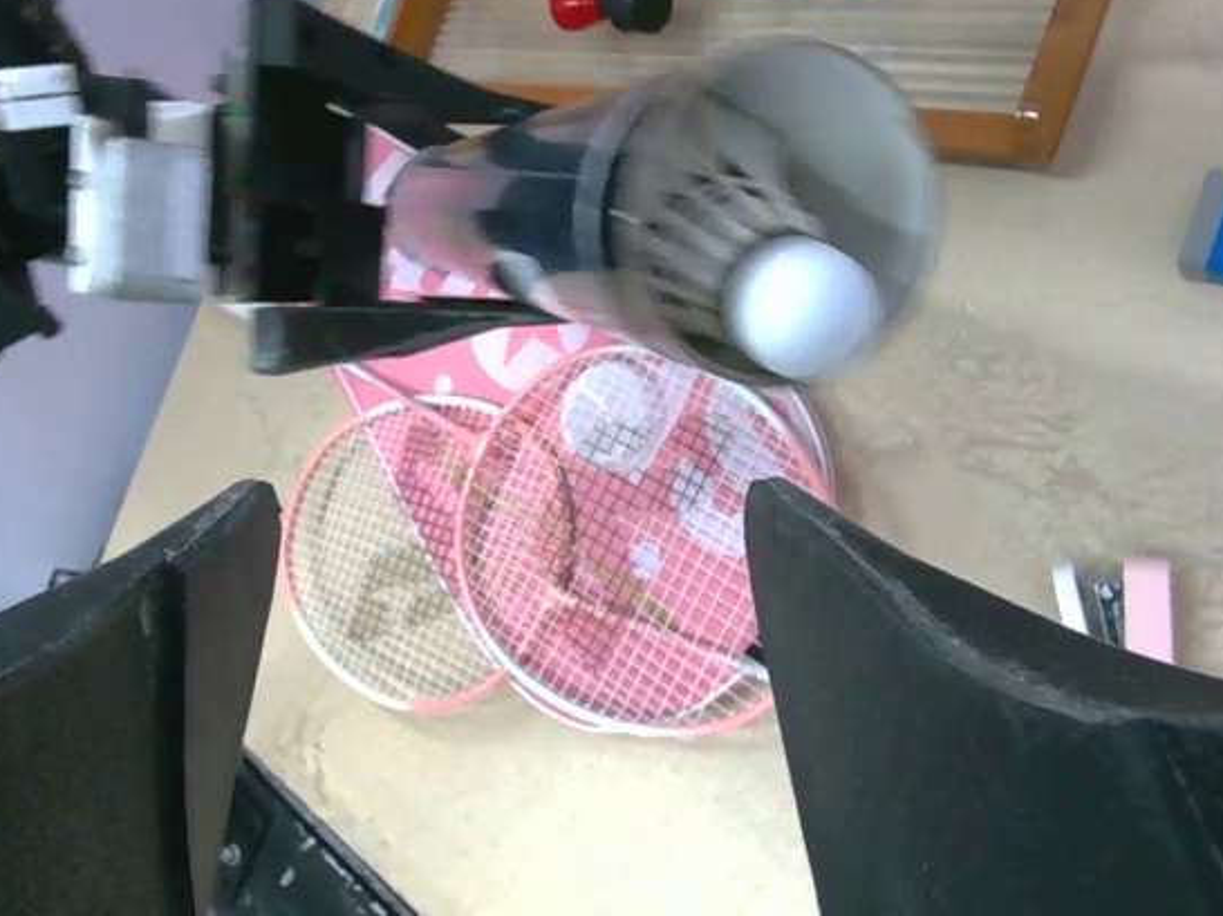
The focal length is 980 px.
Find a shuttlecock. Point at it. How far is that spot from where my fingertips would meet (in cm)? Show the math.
Where the fingertips would meet: at (511, 494), depth ≈ 15.0 cm
Shuttlecock: at (798, 301), depth ≈ 17.6 cm
Forward = object depth - fingertip depth = 17.6 - 15.0 = 2.6 cm
Right of the fingertips ≈ 5.2 cm
Down from the fingertips ≈ -3.2 cm
Total distance = √(forward² + right² + down²) = √(2.6² + 5.2² + (-3.2)²) = 6.6 cm
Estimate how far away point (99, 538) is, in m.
0.940
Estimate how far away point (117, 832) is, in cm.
9.0
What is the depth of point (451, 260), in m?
0.301
